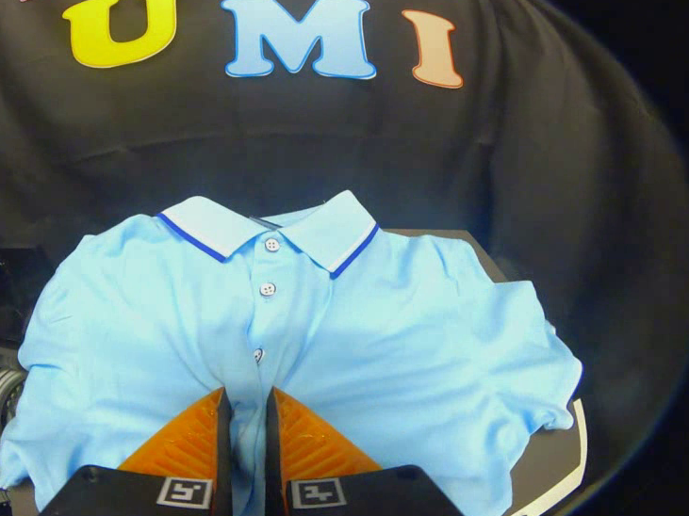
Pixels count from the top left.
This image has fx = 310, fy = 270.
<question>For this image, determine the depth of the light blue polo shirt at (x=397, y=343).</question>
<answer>18.9 cm.</answer>
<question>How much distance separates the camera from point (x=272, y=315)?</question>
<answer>Somewhere near 18.1 cm.</answer>
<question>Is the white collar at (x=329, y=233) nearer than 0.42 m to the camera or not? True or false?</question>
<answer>true</answer>
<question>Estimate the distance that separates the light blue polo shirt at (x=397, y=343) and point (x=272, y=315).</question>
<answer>Close to 8.2 cm.</answer>
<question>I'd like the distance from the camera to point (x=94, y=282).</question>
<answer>Estimated at 16.4 cm.</answer>
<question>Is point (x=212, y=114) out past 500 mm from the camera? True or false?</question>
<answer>true</answer>
